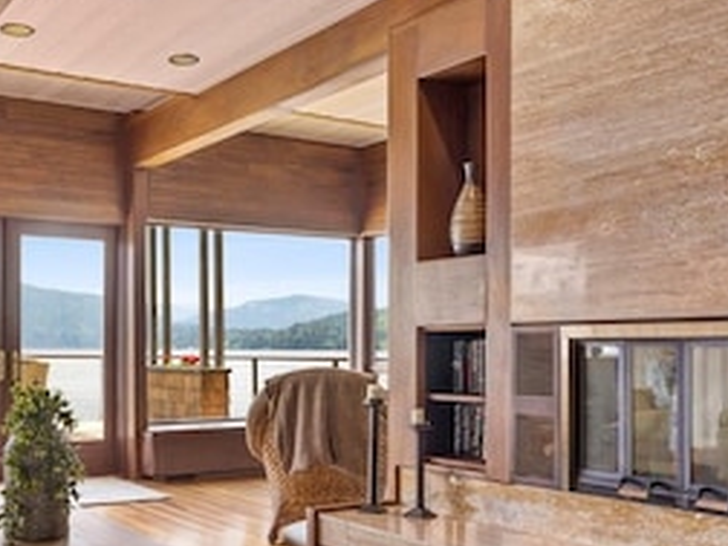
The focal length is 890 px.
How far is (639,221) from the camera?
357cm

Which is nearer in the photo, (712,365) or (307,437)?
(712,365)

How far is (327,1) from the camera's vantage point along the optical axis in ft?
15.6

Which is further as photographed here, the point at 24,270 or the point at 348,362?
the point at 348,362

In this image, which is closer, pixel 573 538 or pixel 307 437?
pixel 573 538

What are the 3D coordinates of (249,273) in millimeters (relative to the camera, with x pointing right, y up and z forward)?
(-1059, -10, 8022)

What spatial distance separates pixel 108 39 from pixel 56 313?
2571 millimetres

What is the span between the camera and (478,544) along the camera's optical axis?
346cm

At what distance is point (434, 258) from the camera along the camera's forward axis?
4492 millimetres

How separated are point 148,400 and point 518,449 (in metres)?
3.84

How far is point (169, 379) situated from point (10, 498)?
4626mm

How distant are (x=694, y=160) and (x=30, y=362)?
5.02m

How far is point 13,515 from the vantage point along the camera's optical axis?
259 cm

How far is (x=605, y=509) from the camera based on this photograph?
3.60 metres

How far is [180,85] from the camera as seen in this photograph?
6113 mm

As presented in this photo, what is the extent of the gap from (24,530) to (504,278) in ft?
7.65

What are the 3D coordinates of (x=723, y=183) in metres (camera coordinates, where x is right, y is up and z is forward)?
(1.18, 0.29, 3.34)

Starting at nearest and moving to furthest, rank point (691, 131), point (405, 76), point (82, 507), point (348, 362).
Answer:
point (691, 131) < point (405, 76) < point (82, 507) < point (348, 362)

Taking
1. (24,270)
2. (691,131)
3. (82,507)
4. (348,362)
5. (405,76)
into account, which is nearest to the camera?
(691,131)

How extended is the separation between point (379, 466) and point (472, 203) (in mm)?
1302

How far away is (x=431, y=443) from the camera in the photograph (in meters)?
4.42

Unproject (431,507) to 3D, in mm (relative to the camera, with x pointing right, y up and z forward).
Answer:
(298, -1110, 4256)

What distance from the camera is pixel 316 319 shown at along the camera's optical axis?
862 cm
